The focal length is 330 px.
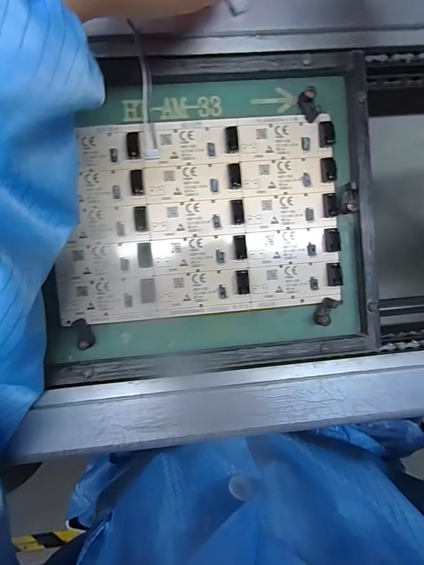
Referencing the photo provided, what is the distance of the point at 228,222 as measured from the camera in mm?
225

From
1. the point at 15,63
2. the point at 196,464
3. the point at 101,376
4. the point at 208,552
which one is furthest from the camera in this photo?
the point at 196,464

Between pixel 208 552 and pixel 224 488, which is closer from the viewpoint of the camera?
pixel 208 552

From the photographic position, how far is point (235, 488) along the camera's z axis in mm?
240

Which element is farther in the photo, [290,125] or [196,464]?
[196,464]

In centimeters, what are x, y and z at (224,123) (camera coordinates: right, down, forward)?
(0.8, -10.8, 22.1)

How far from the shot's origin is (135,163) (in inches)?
8.60

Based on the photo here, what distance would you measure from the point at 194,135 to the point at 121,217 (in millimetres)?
74

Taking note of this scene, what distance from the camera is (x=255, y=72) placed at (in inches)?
8.45

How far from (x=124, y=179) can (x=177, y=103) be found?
6.3cm

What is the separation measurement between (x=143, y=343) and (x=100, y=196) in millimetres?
106

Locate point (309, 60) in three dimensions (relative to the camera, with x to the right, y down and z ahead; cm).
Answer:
(6.4, -14.5, 21.3)

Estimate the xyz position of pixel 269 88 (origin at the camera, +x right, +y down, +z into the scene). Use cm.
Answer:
(3.9, -13.3, 22.2)

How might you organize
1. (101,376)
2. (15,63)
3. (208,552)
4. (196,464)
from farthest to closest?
(196,464)
(101,376)
(208,552)
(15,63)

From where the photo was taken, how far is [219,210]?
225 millimetres

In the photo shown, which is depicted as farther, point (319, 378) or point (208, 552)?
point (319, 378)

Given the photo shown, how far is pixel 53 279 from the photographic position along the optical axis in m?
0.221

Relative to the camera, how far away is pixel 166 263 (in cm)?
22.5

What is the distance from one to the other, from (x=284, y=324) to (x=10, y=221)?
17.7 cm

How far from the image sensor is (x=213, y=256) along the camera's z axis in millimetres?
226

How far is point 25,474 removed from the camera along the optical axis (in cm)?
52.4

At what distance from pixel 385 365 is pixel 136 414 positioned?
0.178 metres

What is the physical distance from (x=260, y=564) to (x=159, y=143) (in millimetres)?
269
